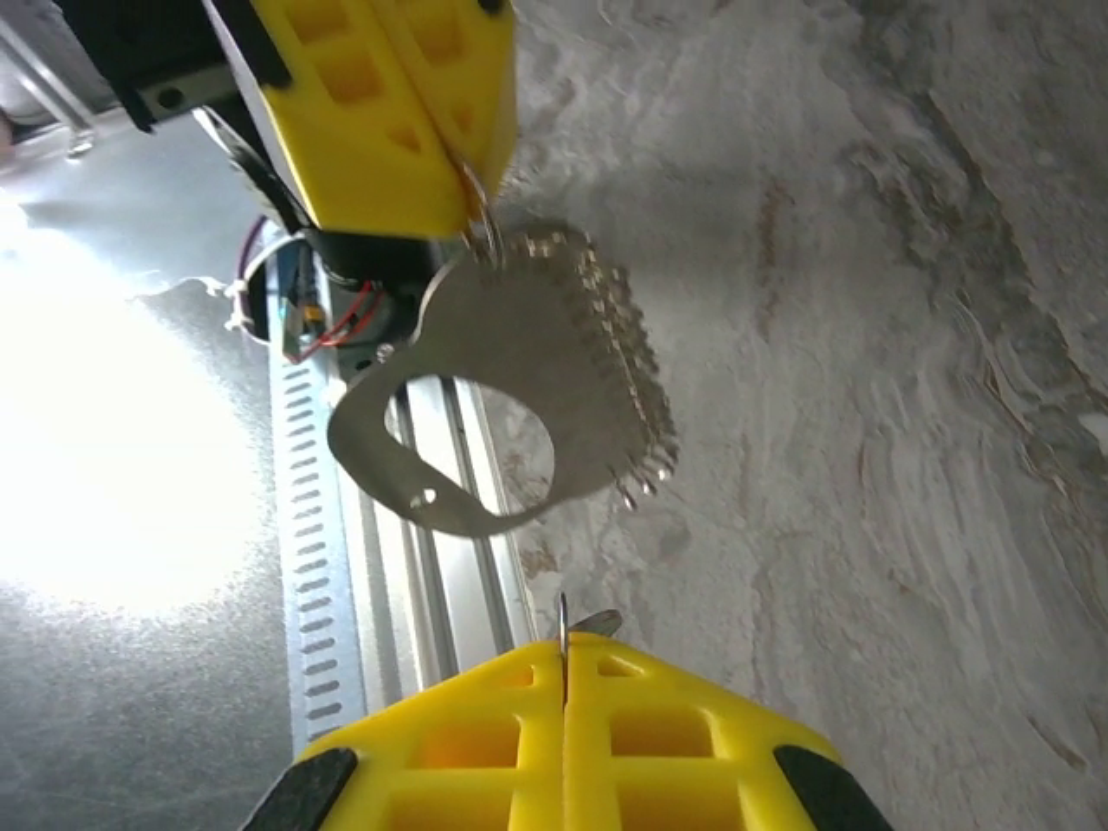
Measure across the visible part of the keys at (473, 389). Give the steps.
Physical size ≈ 7.9 cm
Endpoints: (328, 430), (647, 341)
Size in the image = sqrt((647 - 328)^2 + (430 - 341)^2) = 331 px
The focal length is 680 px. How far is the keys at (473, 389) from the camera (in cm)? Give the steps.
Distance from the camera = focal length * physical size / size in the image = 680 * 7.9 / 331 = 16.2 cm
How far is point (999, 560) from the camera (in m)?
0.305
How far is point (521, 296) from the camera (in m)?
0.145
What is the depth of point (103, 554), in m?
0.401
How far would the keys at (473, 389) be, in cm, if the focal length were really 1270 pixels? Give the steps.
Distance from the camera = focal length * physical size / size in the image = 1270 * 7.9 / 331 = 30.3 cm
